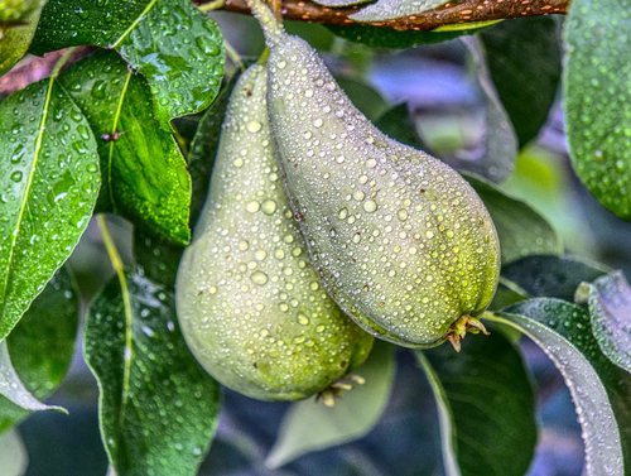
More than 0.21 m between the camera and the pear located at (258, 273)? Yes.
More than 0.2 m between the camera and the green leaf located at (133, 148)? Yes.
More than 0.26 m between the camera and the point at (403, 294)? Yes.
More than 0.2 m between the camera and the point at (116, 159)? Yes.
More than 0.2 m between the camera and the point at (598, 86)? Yes.
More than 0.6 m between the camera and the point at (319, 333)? No.
